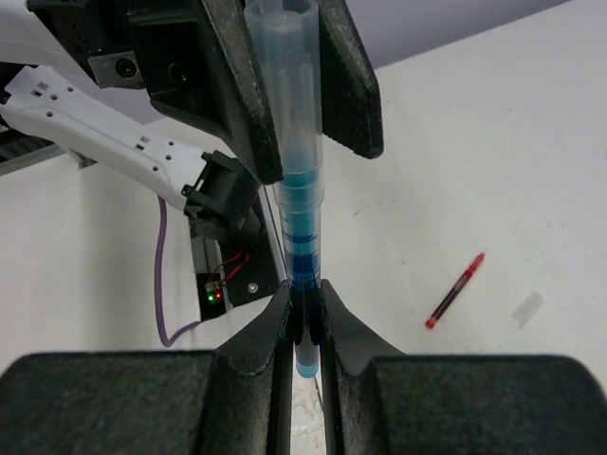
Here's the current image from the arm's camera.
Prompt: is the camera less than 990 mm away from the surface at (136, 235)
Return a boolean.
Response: true

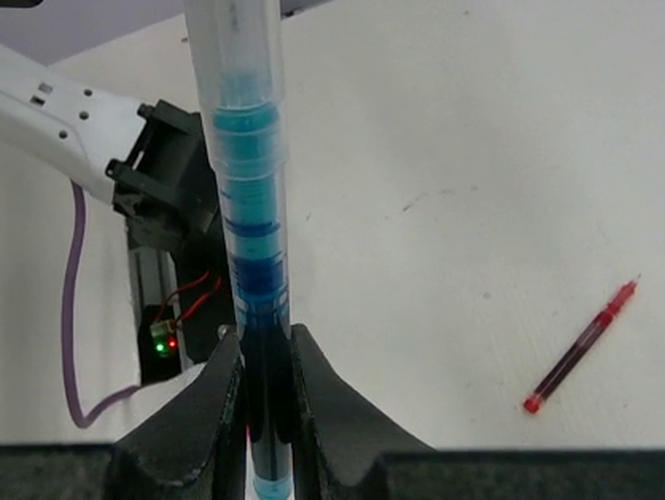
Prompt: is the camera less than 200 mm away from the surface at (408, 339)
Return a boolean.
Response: false

